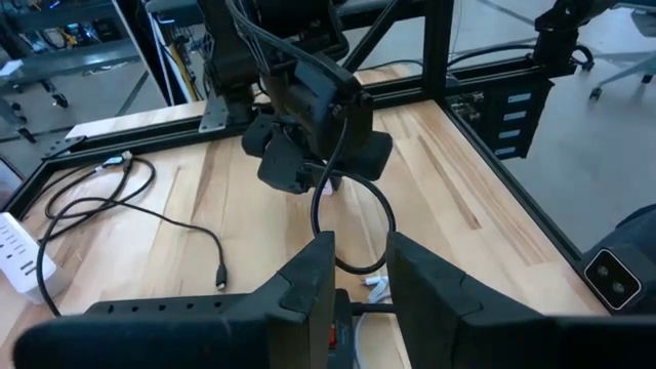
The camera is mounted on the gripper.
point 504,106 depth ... 25.8 inches
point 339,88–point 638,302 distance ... 12.2 inches
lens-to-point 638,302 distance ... 11.0 inches
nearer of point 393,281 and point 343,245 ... point 393,281
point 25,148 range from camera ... 95.3 inches
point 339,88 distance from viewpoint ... 10.0 inches
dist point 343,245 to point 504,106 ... 18.7 inches
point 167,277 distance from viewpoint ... 15.8 inches
